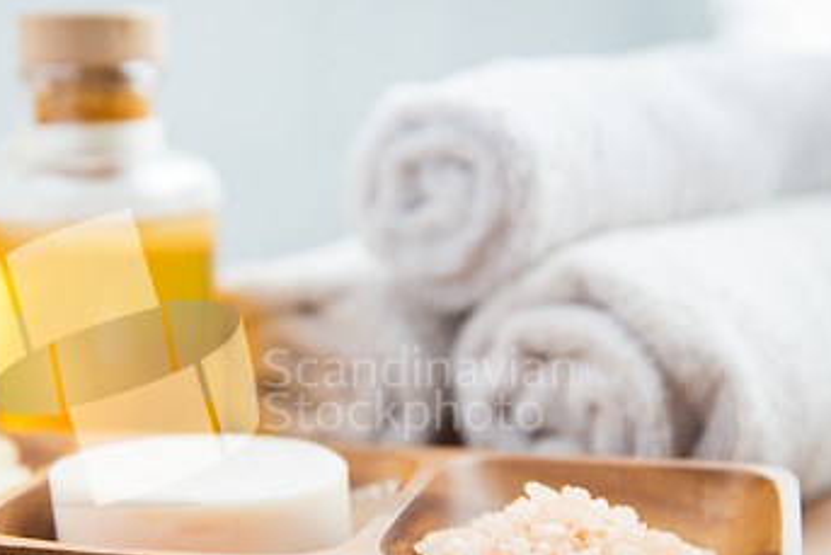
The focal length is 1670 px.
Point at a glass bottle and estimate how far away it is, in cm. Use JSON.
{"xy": [100, 156], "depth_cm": 52.8}
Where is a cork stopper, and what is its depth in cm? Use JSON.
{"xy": [93, 37], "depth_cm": 50.3}
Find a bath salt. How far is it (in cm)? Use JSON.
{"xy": [572, 546], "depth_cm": 38.8}
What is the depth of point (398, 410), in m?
0.519
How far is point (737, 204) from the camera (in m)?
0.559
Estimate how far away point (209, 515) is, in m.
0.400
